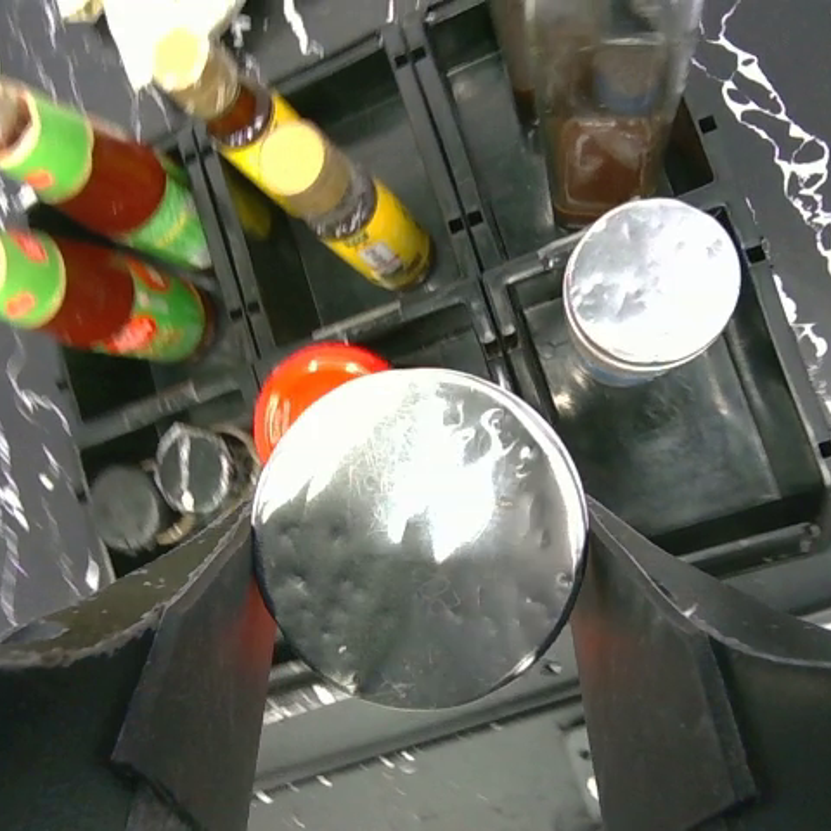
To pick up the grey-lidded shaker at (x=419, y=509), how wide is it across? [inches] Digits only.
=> 2.2
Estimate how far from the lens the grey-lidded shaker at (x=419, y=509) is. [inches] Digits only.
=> 4.4
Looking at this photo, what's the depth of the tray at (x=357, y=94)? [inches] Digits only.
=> 15.8
